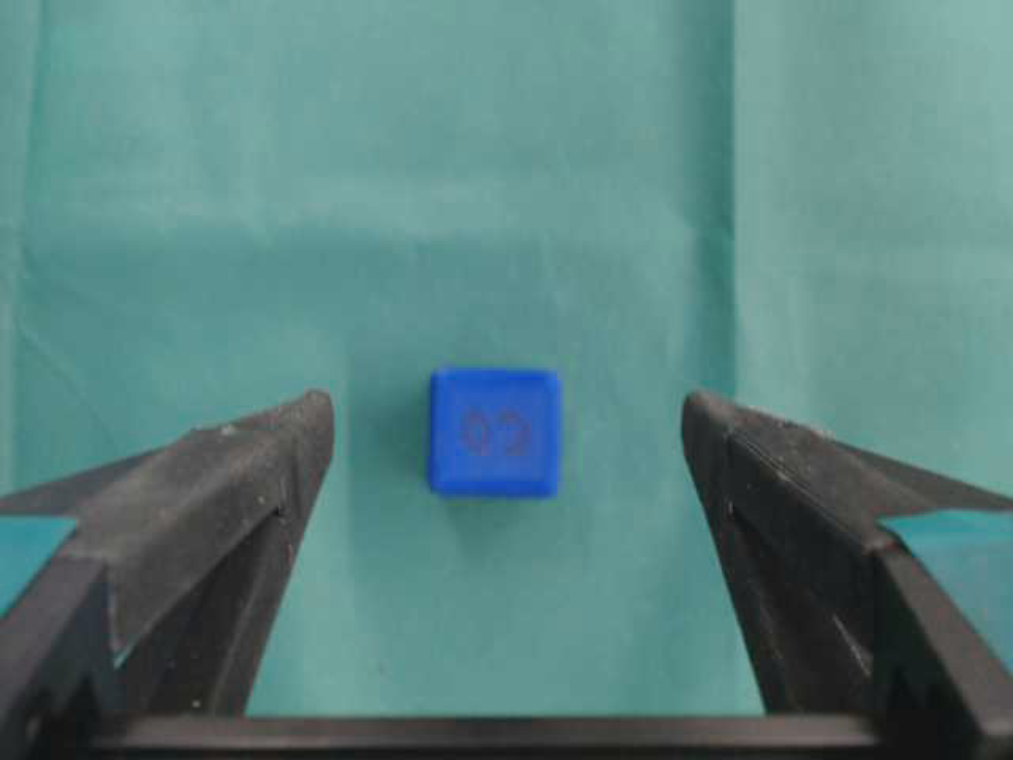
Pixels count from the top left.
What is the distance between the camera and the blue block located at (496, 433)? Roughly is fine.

30 cm.

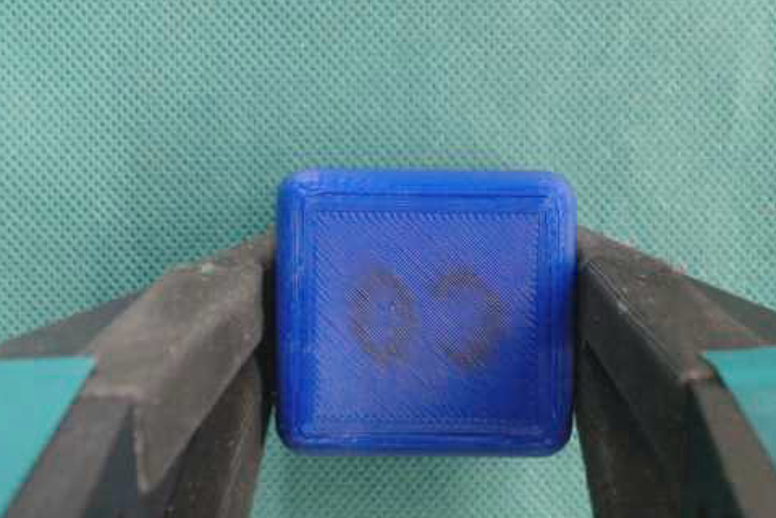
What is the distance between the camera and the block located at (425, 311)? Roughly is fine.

14 cm.

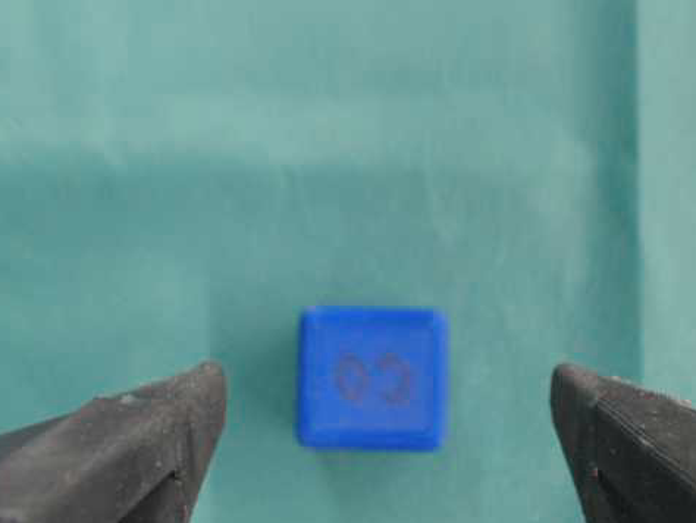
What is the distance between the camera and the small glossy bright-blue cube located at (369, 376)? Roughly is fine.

25 cm.

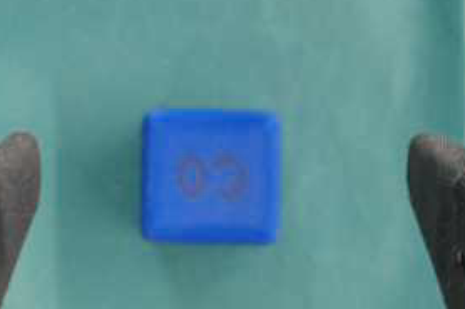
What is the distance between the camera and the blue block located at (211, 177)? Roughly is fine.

30 cm.

